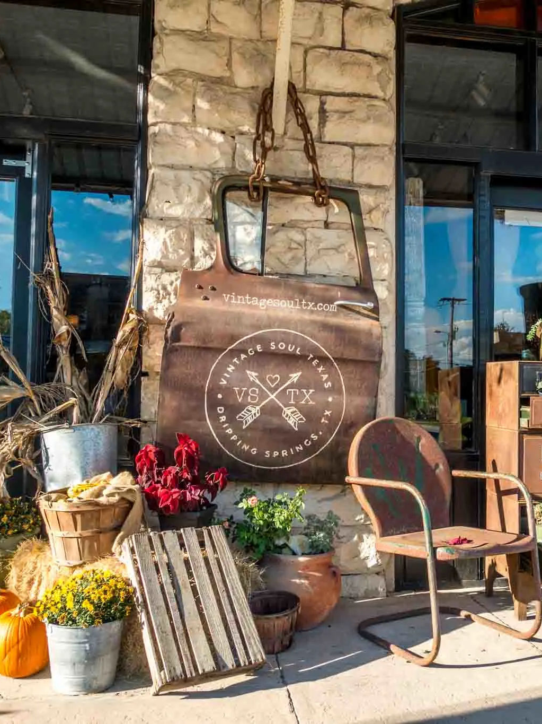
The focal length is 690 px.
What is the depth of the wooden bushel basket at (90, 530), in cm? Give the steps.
Opposite edges: (39, 507), (131, 507)
Physical size: about 37.7 cm
Apparent size = 131 - 39 = 92 px
Depth = focal length * physical size / apparent size = 690 * 37.7 / 92 = 282.8 cm
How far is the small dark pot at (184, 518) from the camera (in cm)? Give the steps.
Opposite edges: (158, 524), (214, 514)
Physical size: about 25.3 cm
Apparent size = sqrt((214 - 158)^2 + (524 - 514)^2) = 57 px
Depth = focal length * physical size / apparent size = 690 * 25.3 / 57 = 306.3 cm
